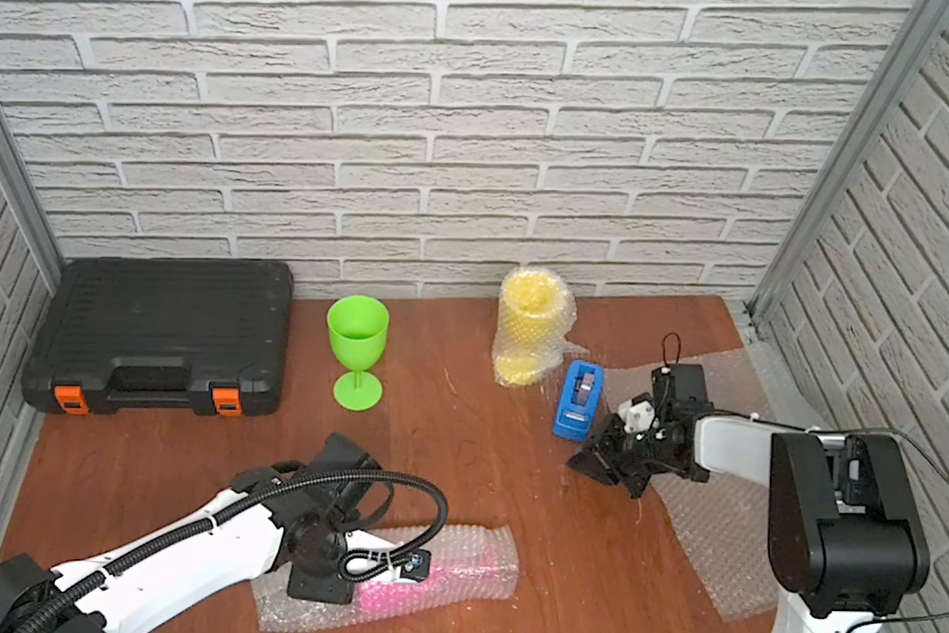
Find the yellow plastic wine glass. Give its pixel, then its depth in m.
(532, 299), 1.053 m
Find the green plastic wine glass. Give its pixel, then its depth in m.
(357, 326), 1.033 m
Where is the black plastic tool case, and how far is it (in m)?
(120, 333), 1.099 m
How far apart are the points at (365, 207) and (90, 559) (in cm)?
75.8
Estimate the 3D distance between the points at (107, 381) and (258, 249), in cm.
32.4
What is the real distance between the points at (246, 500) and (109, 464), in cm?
52.6
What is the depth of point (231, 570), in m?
0.563
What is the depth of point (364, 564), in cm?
74.5
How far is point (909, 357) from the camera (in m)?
0.921
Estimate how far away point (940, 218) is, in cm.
87.6
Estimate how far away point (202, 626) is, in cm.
88.4
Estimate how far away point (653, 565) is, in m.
0.940
